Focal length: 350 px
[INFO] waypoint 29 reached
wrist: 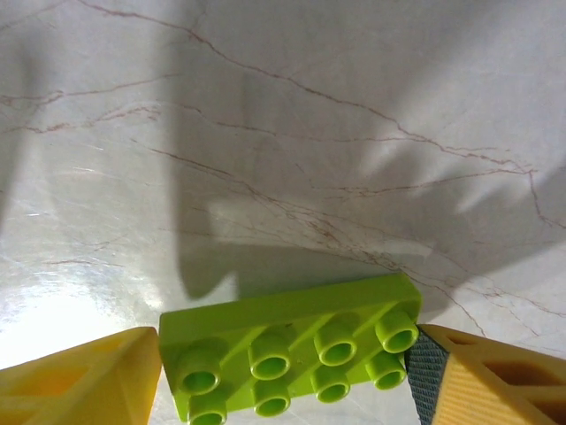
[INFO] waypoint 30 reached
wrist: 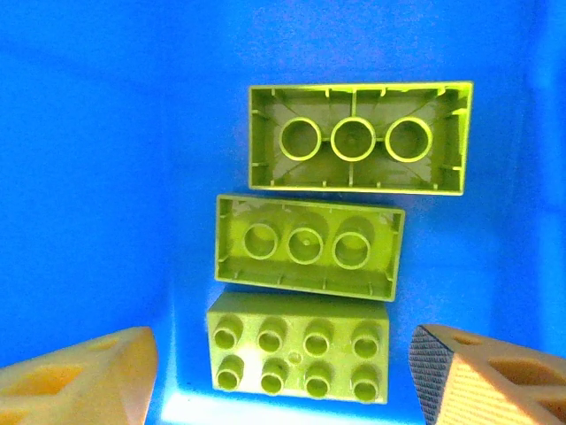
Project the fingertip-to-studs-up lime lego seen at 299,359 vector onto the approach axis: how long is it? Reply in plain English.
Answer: Projected onto the approach axis, the distance from the fingertips to the studs-up lime lego seen at 299,359 comes to 0.019m.
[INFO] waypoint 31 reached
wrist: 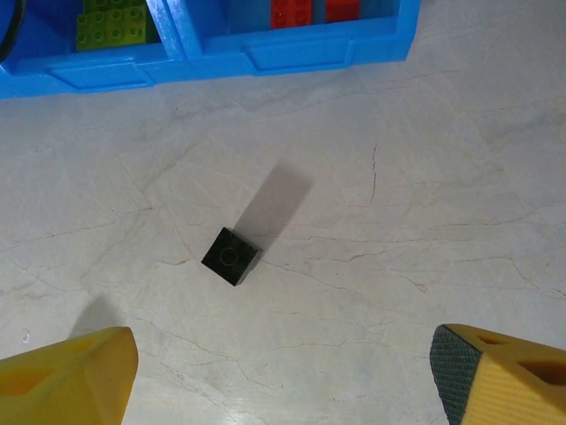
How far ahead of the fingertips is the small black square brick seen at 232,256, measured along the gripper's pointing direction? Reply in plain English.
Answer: Projected onto the approach axis, the distance from the fingertips to the small black square brick seen at 232,256 comes to 0.148m.
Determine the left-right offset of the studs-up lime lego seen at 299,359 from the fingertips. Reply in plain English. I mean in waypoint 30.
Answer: I need to move sideways to line up with the studs-up lime lego seen at 299,359, and the move is 0.006m right.
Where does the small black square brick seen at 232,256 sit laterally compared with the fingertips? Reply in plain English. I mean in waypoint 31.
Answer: The lateral move that lines the hand up with the small black square brick seen at 232,256 is 0.037m left.
